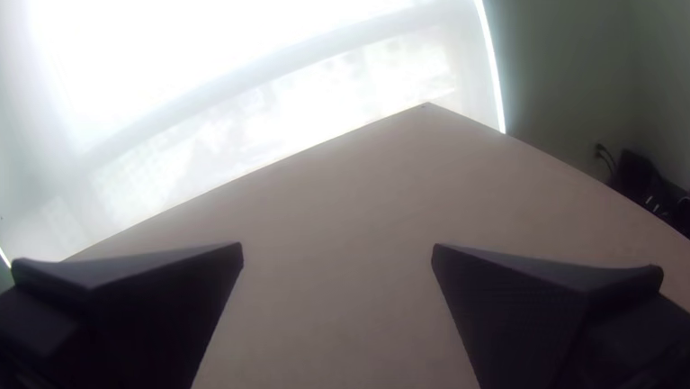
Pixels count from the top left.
1. From this vantage point, how far off is the spot at (277, 186)?
46.1 cm.
2. From this vantage point, how far off is the spot at (429, 339)?
18.5 cm.
3. From this vantage point, how far off is the spot at (443, 249)?
10.1 cm.
4. From this vantage point, how far off is the spot at (138, 193)?
72.2 cm.
5. From this vantage point, how far off is the spot at (219, 62)?
62.9 cm.
6. From this vantage point, how far off is the spot at (318, 283)?
26.5 cm.
7. Has the spot at (377, 218) got more than 20 cm of space between it and the camera?
Yes.
8. What is the Euclidean distance between the spot at (443, 249) and the spot at (219, 62)?
69.8 cm.
